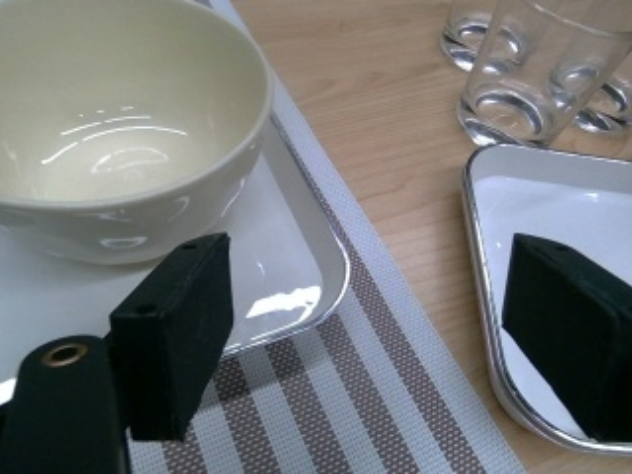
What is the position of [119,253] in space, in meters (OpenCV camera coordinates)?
(-0.069, 0.006, 0.153)

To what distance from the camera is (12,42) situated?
172 millimetres

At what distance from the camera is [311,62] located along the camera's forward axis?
11.32 inches

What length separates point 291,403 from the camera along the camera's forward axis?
16.3 centimetres

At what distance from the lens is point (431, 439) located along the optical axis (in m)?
0.16

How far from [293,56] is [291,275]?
0.17m

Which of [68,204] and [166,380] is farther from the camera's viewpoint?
[68,204]

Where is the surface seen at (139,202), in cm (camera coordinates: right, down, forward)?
(-5.0, -1.0, 12.4)

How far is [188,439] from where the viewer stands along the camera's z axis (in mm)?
152

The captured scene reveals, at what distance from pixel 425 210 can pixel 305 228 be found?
0.07 metres

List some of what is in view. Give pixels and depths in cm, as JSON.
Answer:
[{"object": "like tray", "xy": [279, 267], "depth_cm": 19.4}]

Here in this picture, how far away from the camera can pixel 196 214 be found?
0.15m

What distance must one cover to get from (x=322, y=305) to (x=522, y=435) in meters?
0.09

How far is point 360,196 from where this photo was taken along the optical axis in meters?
0.23

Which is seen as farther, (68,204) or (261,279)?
(261,279)

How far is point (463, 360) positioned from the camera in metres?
0.18

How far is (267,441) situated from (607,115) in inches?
11.33

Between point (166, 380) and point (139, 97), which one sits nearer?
point (166, 380)
